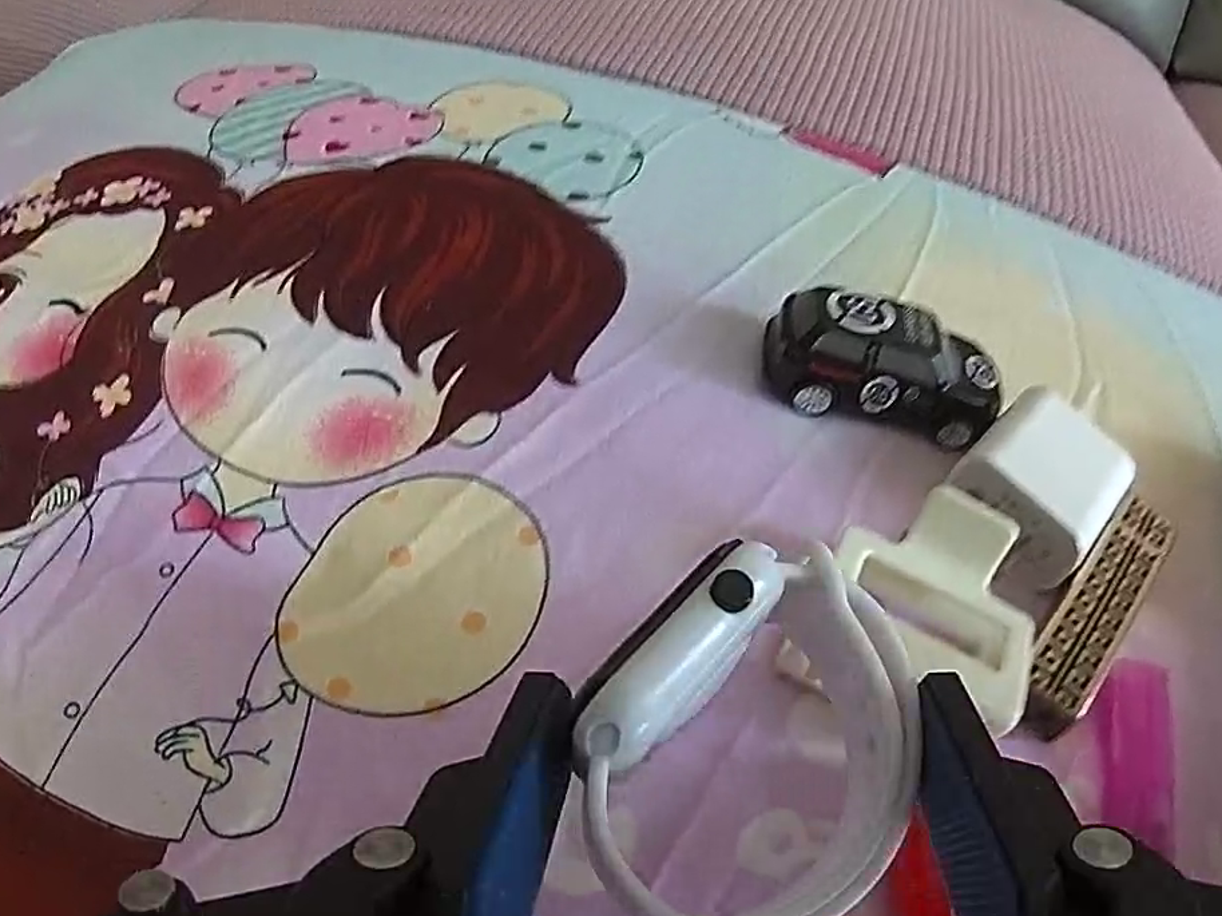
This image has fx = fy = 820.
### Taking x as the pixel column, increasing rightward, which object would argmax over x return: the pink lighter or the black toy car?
the pink lighter

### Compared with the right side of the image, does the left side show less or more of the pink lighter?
less

